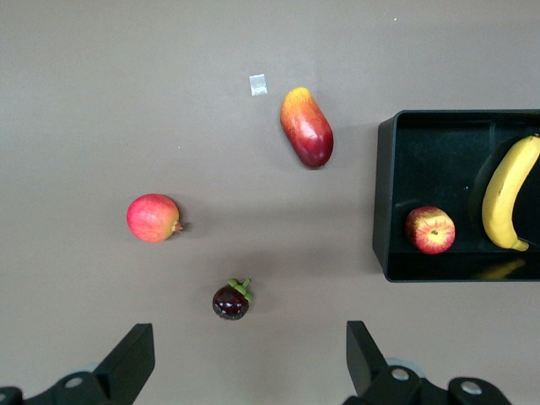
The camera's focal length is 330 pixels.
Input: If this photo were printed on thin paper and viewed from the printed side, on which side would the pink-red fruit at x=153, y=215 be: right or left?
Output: left
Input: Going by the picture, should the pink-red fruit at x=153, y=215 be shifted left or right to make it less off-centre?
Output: right
